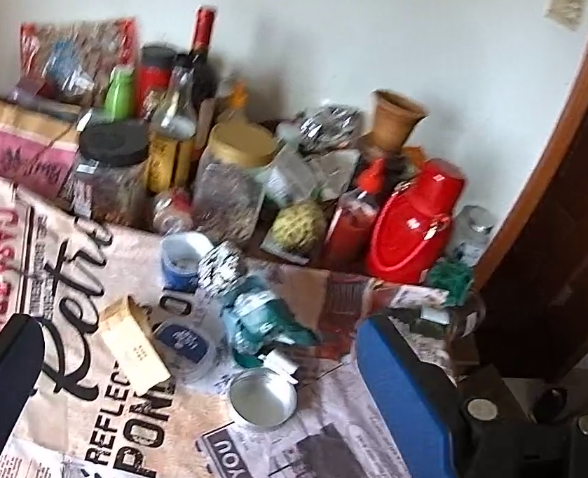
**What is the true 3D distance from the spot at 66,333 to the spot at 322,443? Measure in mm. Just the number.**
306

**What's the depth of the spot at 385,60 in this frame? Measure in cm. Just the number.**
77

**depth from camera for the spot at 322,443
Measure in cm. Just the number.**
43

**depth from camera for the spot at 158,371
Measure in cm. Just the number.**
40

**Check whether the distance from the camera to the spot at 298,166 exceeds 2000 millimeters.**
No

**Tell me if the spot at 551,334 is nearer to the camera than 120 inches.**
Yes

